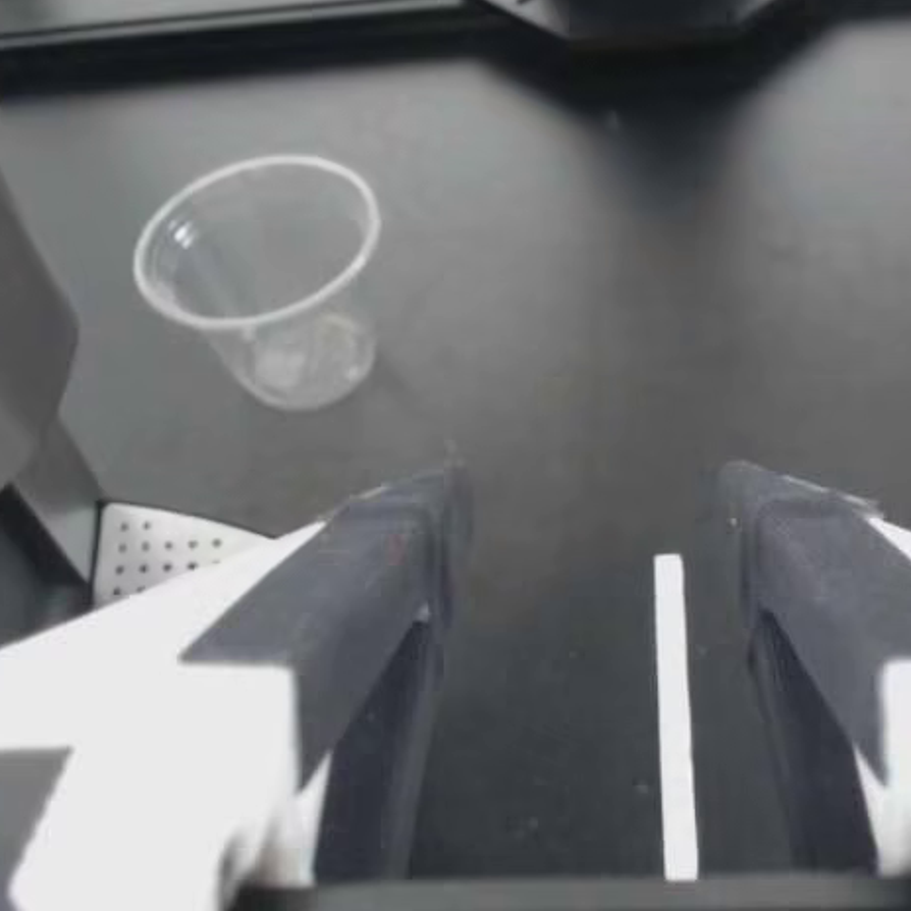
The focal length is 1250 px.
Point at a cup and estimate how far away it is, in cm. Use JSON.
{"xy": [252, 258], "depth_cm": 50.5}
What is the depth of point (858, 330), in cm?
49.5
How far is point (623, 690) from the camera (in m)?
0.412
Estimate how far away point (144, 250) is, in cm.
46.2
